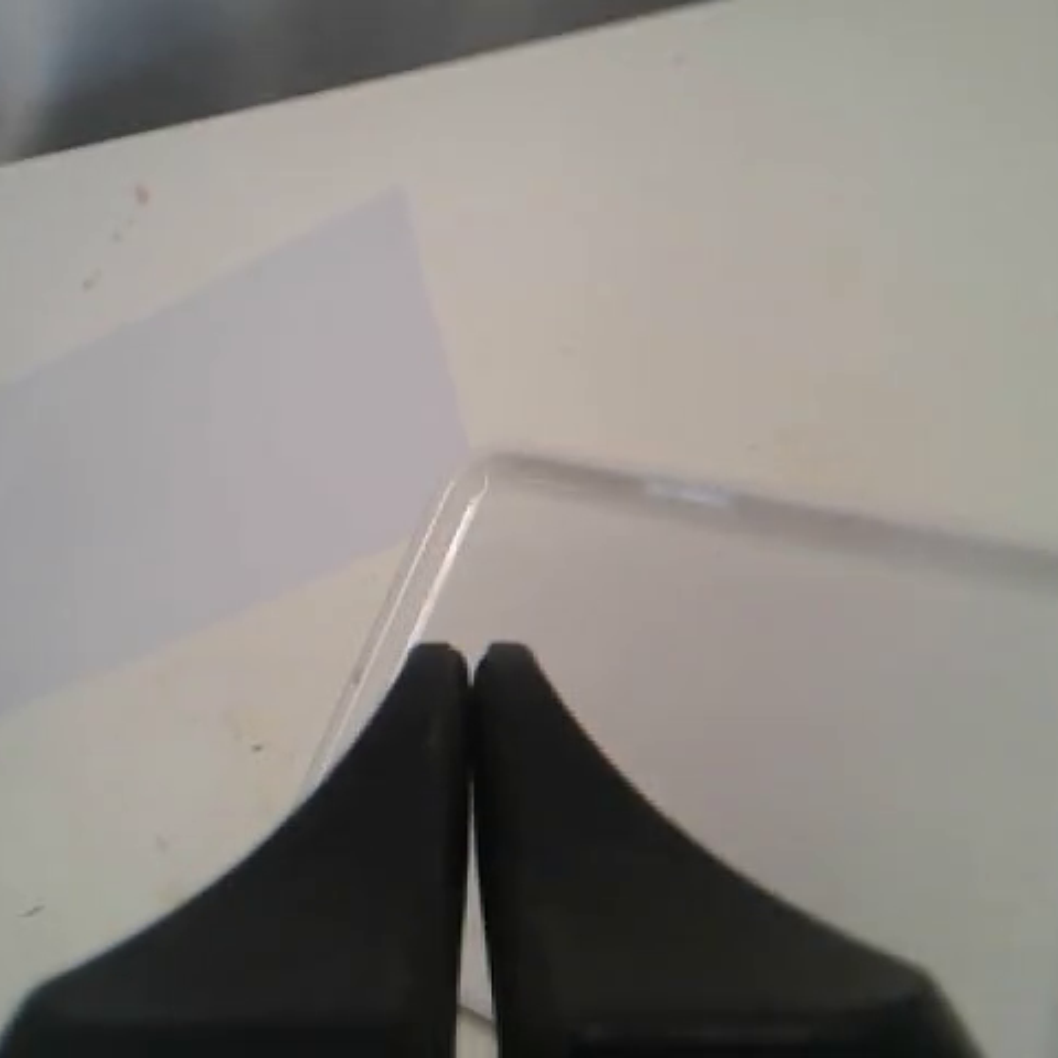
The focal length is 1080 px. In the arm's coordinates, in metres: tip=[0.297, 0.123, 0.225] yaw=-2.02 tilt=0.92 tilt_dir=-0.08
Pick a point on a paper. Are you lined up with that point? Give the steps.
Paper: at (258, 435)
Going straight down, the gripper lands at: (797, 957)
Gap right in the picture ≈ -0.212 m
Gap up in the picture ≈ 0.226 m
Picture right, in the arm's axes = (cos(yaw), sin(yaw)) = (cos(-2.02), sin(-2.02)) = (-0.434, -0.901)
Picture up, in the arm's axes = (-sin(yaw), cos(yaw)) = (0.901, -0.434)
Move = gap right * picture right + gap up * picture up = -0.212 * (-0.434, -0.901) + 0.226 * (0.901, -0.434) = (0.296, 0.093) m
Goal = tip + move = (0.297, 0.123) + (0.296, 0.093) = (0.593, 0.216) m
Distance to move = sqrt(0.296^2 + 0.093^2) = 0.310 m
Lined up (within 0.02 m)? 0.310 >= 0.02, so no
